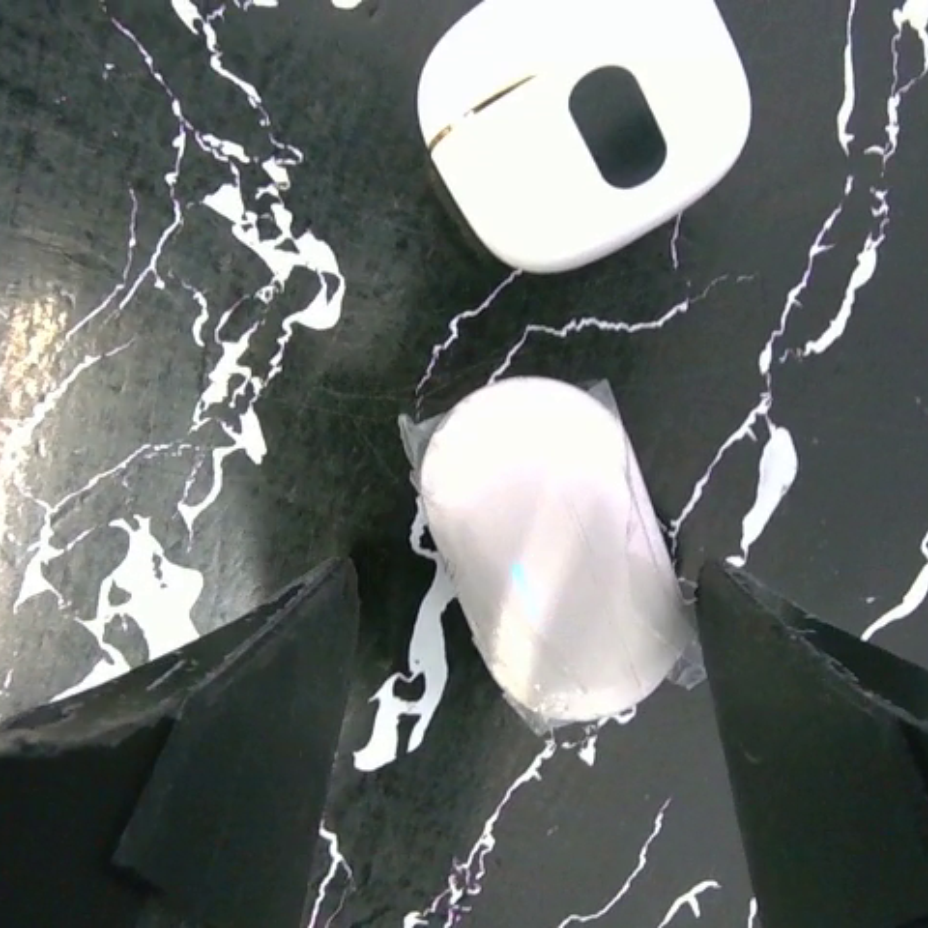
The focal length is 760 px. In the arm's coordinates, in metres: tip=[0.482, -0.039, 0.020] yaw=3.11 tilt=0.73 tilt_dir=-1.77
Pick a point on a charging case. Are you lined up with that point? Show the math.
Charging case: at (582, 120)
Going straight down, the gripper lands at: (522, 570)
Offset right in the image ≈ 0.008 m
Offset up in the image ≈ 0.079 m
Image right, in the arm's axes = (cos(yaw), sin(yaw)) = (cos(3.11), sin(3.11)) = (-1.000, 0.032)
Image up, in the arm's axes = (-sin(yaw), cos(yaw)) = (-0.032, -1.000)
Move = offset right * image right + offset up * image up = 0.008 * (-1.000, 0.032) + 0.079 * (-0.032, -1.000) = (-0.011, -0.079) m
Target = tip + move = (0.482, -0.039) + (-0.011, -0.079) = (0.471, -0.118) m
Length of the move = sqrt((-0.011)^2 + (-0.079)^2) = 0.080 m
Lined up (within 0.02 m)? 0.080 >= 0.02, so no
